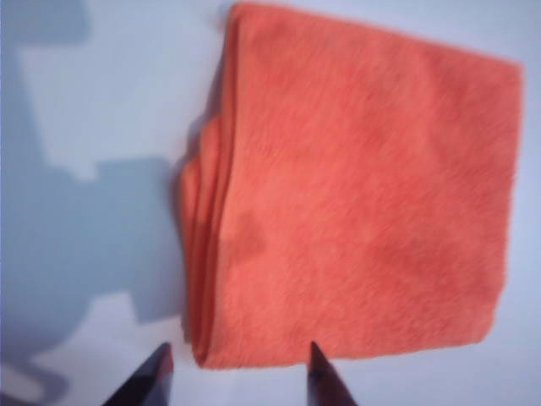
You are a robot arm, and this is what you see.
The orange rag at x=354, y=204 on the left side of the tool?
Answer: No.
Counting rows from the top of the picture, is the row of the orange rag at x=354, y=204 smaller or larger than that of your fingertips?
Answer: The row number is smaller for the orange rag at x=354, y=204.
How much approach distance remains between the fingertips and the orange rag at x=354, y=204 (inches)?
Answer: Ignoring sideways offset, the orange rag at x=354, y=204 is ahead of the fingertips along the tool axis by 4 inches.
